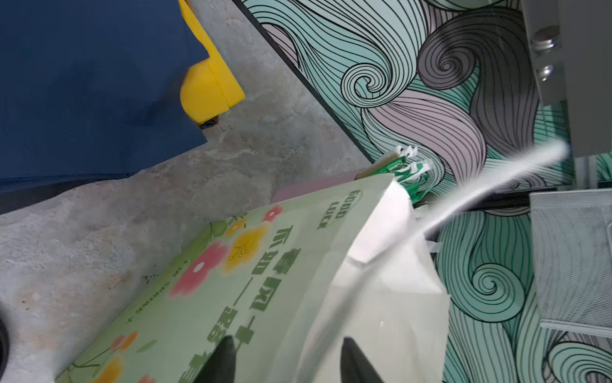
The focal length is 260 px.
* **depth to pixel <123, 240>:** 27.1 cm
* **sensor-to-pixel <19, 380> distance:** 19.9 cm
* **deeper of pixel <37, 2> and pixel <174, 206>:** Pixel <174, 206>
* **nearest pick (pixel <445, 74>, pixel <66, 141>):** Pixel <66, 141>
* **camera depth of pixel <353, 150>:** 65.6 cm
* **pixel <19, 380> distance from pixel <66, 141>:** 19.7 cm
